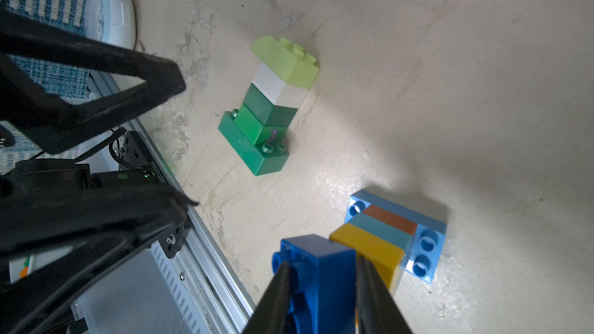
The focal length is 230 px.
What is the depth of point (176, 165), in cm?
31.6
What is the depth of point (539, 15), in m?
0.126
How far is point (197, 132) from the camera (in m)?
0.288
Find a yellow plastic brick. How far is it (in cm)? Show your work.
Location: (283, 55)
Opposite edges: (275, 73), (299, 45)
Size in the image = √((299 - 275)² + (73 - 45)²) = 37 px
True size ≈ 2.8 cm
Distance from the camera = focal length · true size / size in the image = 230 · 2.8 / 37 = 17.4 cm
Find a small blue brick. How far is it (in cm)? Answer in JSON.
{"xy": [321, 261], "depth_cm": 7.9}
